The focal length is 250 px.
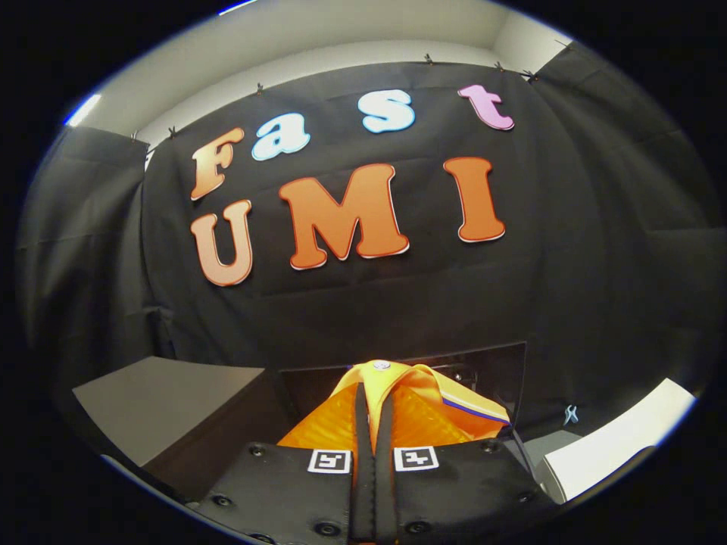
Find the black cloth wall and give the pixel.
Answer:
(586, 250)

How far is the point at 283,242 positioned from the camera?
2.596ft

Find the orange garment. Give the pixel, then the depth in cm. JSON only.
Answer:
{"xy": [412, 412], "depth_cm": 9.6}

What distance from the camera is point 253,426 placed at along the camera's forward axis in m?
0.311

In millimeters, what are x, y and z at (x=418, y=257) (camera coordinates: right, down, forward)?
(164, -52, 731)

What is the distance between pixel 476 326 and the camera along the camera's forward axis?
71.7cm

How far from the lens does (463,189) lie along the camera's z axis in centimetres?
69.7

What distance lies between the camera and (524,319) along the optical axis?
699mm

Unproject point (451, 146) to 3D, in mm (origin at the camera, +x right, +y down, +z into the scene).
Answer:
(288, -487, 692)

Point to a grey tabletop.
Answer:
[169,401]

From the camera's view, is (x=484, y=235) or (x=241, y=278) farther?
(x=241, y=278)

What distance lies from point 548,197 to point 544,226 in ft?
0.433

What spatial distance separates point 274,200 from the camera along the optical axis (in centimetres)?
78.7

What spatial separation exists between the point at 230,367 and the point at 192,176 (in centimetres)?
97.8

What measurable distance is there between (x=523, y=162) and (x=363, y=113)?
606 millimetres

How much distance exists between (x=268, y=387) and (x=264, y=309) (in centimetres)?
46.8

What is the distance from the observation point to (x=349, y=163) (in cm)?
74.2

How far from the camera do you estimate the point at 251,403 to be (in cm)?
33.3

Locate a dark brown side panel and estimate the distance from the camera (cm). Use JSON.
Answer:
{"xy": [223, 446], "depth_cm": 22.9}
